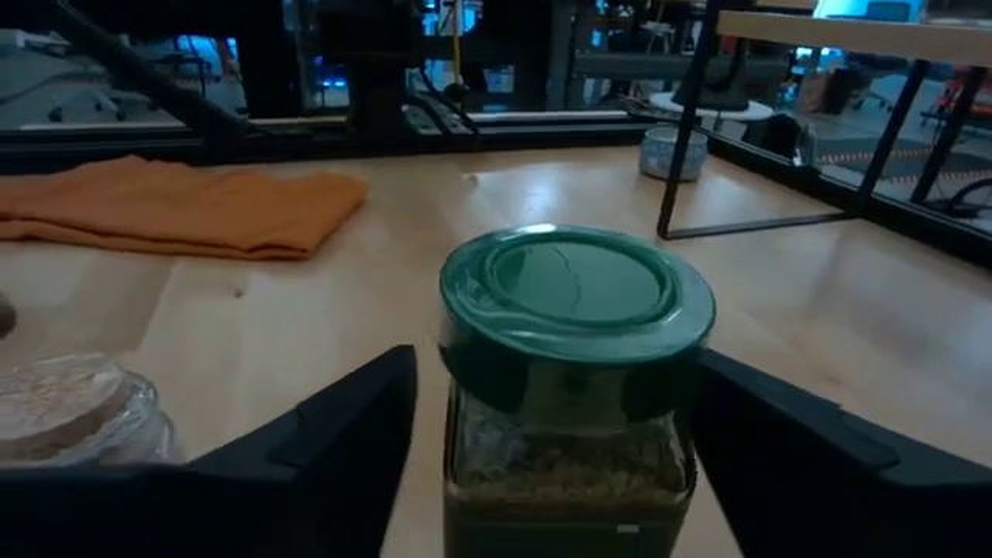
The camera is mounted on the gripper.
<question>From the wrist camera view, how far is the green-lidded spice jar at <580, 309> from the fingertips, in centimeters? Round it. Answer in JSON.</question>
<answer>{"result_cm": 3}</answer>
